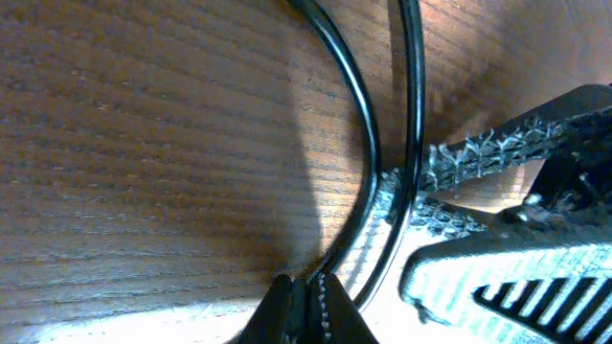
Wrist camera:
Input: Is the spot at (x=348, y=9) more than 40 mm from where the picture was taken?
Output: yes
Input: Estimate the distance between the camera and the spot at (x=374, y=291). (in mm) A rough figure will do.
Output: 115
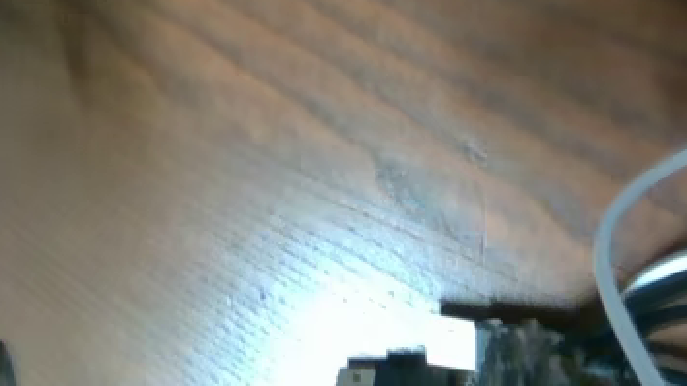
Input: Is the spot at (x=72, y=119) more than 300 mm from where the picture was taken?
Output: no
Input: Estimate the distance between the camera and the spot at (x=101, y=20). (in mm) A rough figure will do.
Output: 209
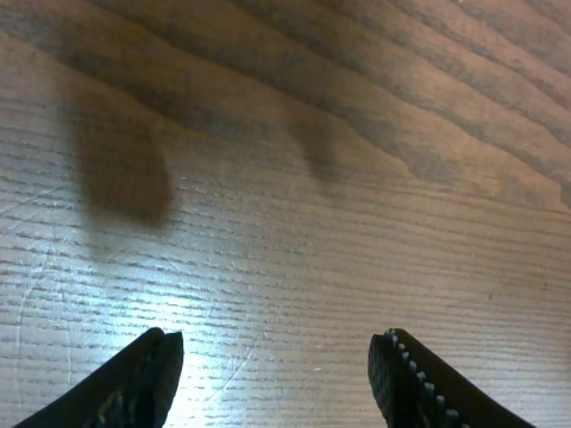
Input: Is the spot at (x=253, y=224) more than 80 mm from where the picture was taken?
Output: yes
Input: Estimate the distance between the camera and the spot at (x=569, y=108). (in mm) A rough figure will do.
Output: 158
